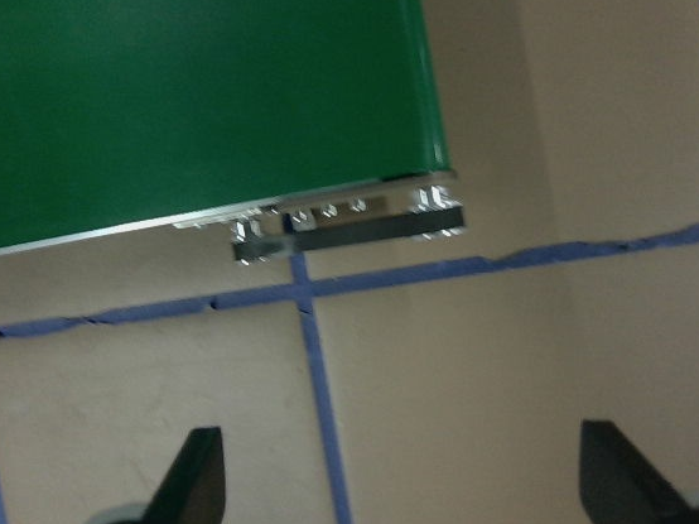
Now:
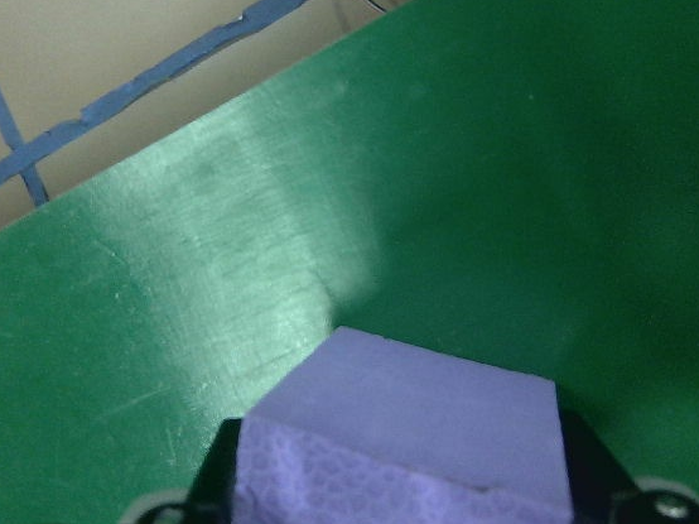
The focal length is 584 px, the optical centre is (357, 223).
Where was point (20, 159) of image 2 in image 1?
out of view
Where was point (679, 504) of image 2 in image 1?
on the gripper
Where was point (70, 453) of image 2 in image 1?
out of view
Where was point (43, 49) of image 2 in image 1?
out of view
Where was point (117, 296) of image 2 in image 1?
out of view
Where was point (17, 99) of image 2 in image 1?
out of view
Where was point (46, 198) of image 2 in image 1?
out of view
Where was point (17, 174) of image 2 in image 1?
out of view
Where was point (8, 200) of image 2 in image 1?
out of view
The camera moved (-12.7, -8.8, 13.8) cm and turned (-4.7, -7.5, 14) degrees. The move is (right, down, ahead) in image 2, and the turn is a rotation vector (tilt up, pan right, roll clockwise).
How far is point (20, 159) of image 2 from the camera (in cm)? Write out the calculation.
Same point in image 1: out of view, so can't triangulate
Estimated depth ≈ 27.3 cm
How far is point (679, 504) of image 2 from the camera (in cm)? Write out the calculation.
Same point in image 1: it moves with the camera, so can't triangulate
Estimated depth ≈ 10.4 cm
